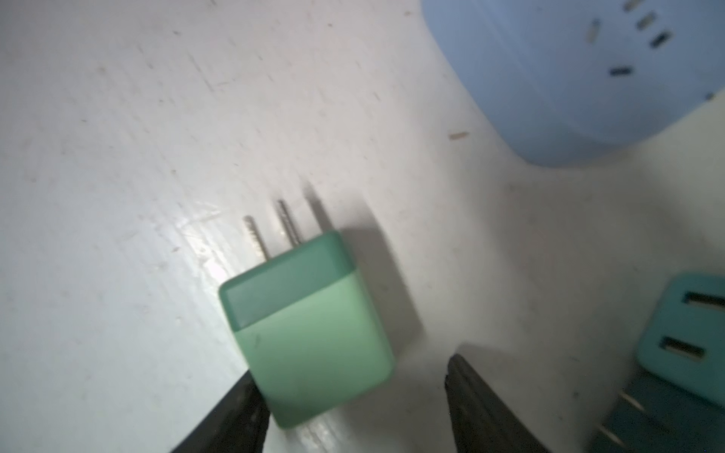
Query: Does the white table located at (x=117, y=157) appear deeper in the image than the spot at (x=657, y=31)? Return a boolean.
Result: True
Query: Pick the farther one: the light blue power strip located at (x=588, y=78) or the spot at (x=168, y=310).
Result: The spot at (x=168, y=310)
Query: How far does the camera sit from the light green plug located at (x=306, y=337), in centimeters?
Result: Around 7.5 cm
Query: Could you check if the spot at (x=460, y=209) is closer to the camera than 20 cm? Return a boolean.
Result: True
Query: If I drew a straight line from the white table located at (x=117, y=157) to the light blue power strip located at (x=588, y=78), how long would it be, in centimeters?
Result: Around 16.5 cm
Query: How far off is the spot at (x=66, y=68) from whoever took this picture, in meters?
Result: Around 0.101 m
